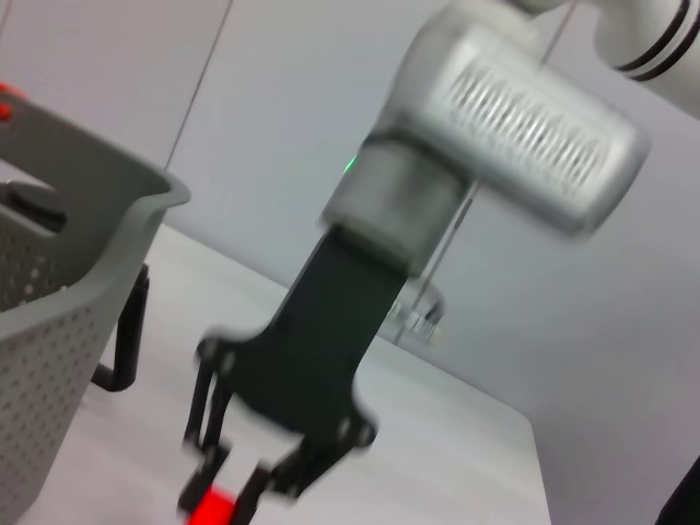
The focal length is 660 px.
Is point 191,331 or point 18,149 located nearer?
point 18,149

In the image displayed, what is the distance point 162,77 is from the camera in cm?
88.6

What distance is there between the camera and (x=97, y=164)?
0.35 m

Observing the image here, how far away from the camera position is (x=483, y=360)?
2.817 ft

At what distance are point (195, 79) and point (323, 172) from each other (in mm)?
209

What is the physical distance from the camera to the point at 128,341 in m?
0.44

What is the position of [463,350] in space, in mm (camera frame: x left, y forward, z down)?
(-156, 862, 108)

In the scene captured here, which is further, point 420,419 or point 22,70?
point 22,70

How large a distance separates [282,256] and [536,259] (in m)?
0.33

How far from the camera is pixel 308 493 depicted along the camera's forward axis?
1.583ft

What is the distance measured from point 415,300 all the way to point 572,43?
0.36m

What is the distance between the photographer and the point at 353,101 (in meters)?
0.84

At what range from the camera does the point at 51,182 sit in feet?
1.18

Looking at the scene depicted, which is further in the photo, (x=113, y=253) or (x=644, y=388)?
(x=644, y=388)

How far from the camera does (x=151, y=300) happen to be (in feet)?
2.16

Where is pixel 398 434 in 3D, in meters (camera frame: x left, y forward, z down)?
(-0.054, 0.638, 0.161)

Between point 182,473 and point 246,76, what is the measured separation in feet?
1.88
